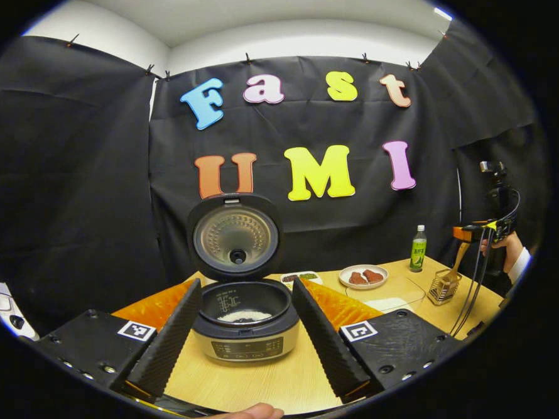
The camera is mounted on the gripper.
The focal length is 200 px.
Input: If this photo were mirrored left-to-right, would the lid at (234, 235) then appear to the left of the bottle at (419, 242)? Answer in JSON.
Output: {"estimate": "no"}
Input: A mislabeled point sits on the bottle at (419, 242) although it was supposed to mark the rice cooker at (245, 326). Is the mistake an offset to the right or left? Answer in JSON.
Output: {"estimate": "right"}
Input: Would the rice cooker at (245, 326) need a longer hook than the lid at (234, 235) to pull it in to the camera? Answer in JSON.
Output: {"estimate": "no"}
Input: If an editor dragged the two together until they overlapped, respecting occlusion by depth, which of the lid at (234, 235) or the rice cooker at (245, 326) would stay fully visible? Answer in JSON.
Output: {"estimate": "the rice cooker"}
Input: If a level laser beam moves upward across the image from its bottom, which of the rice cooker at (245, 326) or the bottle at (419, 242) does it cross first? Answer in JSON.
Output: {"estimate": "the rice cooker"}
